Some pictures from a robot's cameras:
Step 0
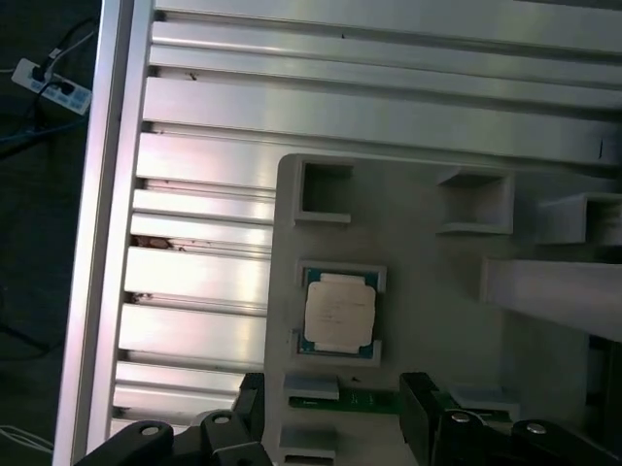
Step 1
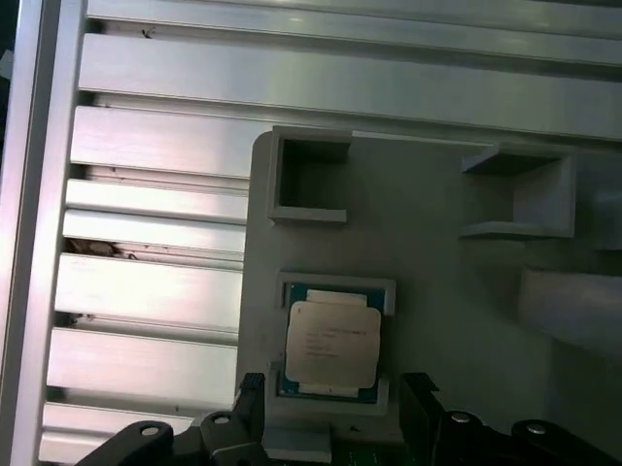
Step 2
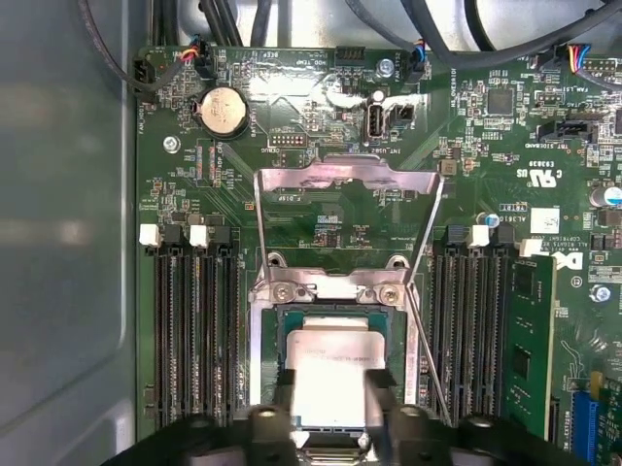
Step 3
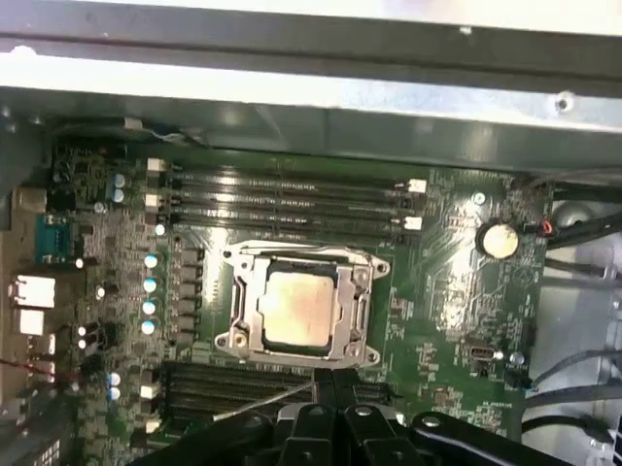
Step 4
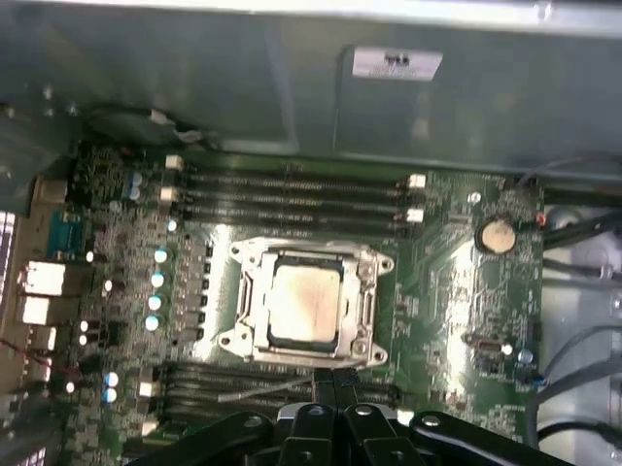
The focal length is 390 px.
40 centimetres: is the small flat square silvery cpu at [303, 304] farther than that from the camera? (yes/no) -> no
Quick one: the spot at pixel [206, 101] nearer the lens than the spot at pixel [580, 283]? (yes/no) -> yes
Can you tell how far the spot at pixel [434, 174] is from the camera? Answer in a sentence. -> The picture puts the spot at pixel [434, 174] at a depth of 24.7 centimetres.
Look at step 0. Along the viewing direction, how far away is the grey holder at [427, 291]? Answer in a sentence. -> Along the camera's viewing axis, the grey holder at [427, 291] is 25.7 centimetres out.
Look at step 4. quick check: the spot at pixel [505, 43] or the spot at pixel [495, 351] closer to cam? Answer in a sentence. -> Between the spot at pixel [505, 43] and the spot at pixel [495, 351], the one more in the foreground is the spot at pixel [505, 43].
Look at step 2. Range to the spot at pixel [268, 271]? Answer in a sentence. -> From where the picture was taken, the spot at pixel [268, 271] is about 17.4 centimetres away.
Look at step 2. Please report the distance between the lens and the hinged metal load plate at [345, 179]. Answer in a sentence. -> The hinged metal load plate at [345, 179] sits 17.5 centimetres from the camera.
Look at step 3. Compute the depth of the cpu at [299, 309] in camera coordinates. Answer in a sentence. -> The cpu at [299, 309] has a depth from the camera of 23.2 centimetres.
